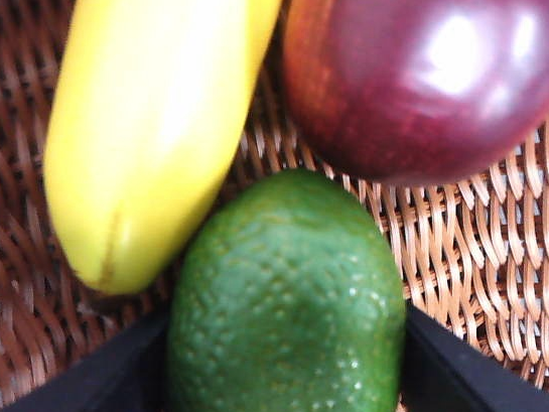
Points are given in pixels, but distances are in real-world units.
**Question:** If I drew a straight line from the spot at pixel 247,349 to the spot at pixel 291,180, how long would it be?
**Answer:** Estimated: 0.038 meters.

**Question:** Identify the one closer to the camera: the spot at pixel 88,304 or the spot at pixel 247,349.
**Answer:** That would be the spot at pixel 247,349.

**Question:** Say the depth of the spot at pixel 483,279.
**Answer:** 0.149 meters, roughly.

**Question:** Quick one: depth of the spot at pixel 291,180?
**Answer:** The spot at pixel 291,180 sits about 0.103 meters away.

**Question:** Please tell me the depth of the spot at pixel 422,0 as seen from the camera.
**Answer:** Close to 0.080 meters.

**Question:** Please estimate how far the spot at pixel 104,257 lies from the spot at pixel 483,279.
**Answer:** Best guess: 0.116 meters.

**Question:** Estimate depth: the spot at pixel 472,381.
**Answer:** Its depth is about 0.080 meters.

